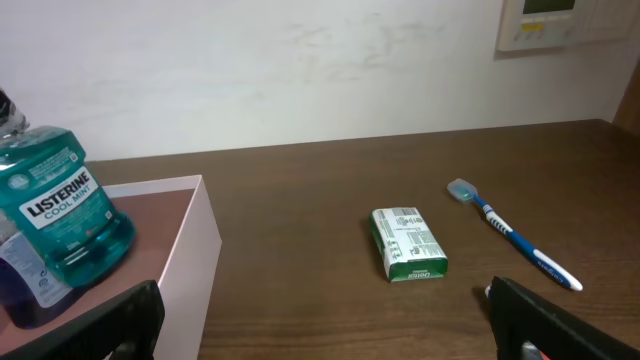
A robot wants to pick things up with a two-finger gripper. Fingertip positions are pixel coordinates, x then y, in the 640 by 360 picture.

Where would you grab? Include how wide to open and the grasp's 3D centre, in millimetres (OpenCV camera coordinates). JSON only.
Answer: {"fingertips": [[362, 251], [437, 237]], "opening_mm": 85, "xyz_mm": [90, 71, 350]}

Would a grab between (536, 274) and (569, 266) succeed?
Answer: No

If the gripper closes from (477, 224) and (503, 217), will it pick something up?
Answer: Yes

